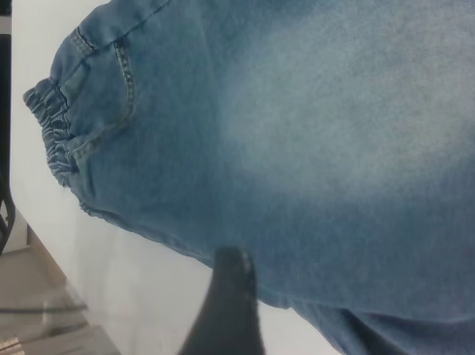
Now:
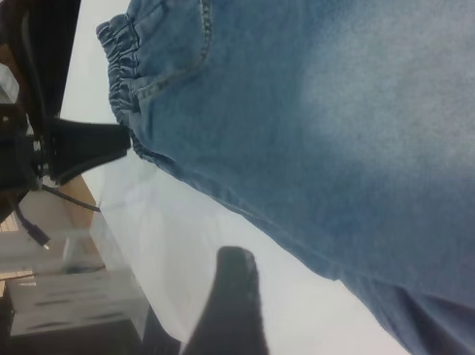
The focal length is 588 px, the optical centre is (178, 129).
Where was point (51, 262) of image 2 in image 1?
[32, 328]
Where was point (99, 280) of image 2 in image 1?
[83, 337]
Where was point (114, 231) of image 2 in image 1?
[80, 289]
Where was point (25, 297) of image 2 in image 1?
out of view
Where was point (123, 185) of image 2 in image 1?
[80, 241]
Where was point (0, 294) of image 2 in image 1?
out of view
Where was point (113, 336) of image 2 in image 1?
out of view
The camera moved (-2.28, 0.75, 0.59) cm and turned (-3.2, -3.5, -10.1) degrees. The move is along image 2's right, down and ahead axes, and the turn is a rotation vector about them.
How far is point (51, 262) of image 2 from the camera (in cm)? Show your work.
Same point in image 1: (32, 328)
Lens distortion: small
Without the rotation = (32, 328) rotated by (3.2, 3.5, 10.1) degrees = (43, 265)
Shift in x = 43 − 51 = -8 px, too small to triangulate
Depth ≈ 160.5 cm
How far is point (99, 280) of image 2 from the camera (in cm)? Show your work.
Same point in image 1: (83, 337)
Lens distortion: small
Without the rotation = (83, 337) rotated by (3.2, 3.5, 10.1) degrees = (90, 283)
Shift in x = 90 − 99 = -9 px, too small to triangulate
Depth ≈ 143.2 cm
